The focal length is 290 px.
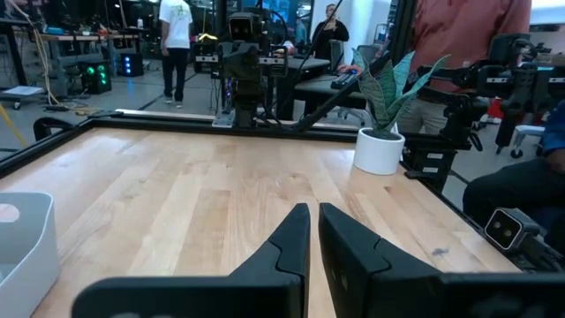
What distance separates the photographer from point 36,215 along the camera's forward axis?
0.854 ft

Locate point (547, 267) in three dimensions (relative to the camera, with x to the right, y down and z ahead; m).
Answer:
(0.320, 0.128, 0.345)

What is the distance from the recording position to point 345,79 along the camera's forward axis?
132.2 cm

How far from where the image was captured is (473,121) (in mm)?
806

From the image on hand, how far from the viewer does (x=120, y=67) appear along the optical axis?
464.9 centimetres

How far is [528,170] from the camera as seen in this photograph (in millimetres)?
1206

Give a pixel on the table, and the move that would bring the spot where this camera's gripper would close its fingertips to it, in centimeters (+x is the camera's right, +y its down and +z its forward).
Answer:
(256, 181), offset (-6.2, 1.7, 41.3)

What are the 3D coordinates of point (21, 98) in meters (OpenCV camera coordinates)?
(-3.423, -0.824, 3.675)

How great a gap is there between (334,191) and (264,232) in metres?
0.179

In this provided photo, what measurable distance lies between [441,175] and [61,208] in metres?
0.905

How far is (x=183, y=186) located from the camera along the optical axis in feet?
1.572

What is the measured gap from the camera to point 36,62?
3944 millimetres

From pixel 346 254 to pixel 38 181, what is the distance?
55.4 cm

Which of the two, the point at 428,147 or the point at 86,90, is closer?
the point at 428,147

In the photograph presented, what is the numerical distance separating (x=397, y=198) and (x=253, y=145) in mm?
351

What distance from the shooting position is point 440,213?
0.479m

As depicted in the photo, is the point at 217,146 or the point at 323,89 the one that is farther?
the point at 323,89

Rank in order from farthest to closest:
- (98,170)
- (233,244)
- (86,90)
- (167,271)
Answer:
(86,90) → (98,170) → (233,244) → (167,271)
